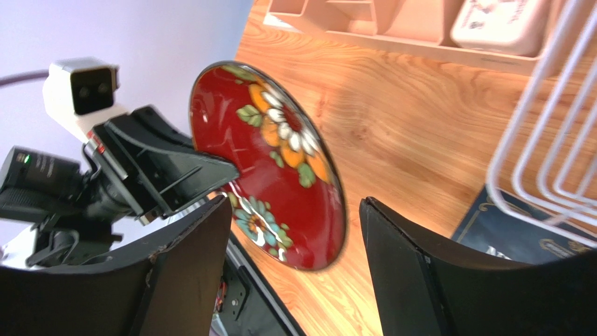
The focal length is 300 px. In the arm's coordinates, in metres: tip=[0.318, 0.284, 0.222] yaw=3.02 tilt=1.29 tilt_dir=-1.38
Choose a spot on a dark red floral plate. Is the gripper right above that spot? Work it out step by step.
Dark red floral plate: at (253, 129)
Going straight down, the gripper lands at: (331, 206)
Error right in the image ≈ -0.045 m
Error up in the image ≈ 0.054 m
Image right, in the arm's axes = (cos(yaw), sin(yaw)) = (cos(3.02), sin(3.02)) = (-0.993, 0.121)
Image up, in the arm's axes = (-sin(yaw), cos(yaw)) = (-0.121, -0.993)
Move = error right · image right + error up · image up = -0.045 · (-0.993, 0.121) + 0.054 · (-0.121, -0.993) = (0.038, -0.059) m
New position = tip + move = (0.318, 0.284) + (0.038, -0.059) = (0.356, 0.225) m
Length of the move = √(0.038² + (-0.059)²) = 0.070 m
Lined up (within 0.02 m)? 0.070 ≥ 0.02, so no
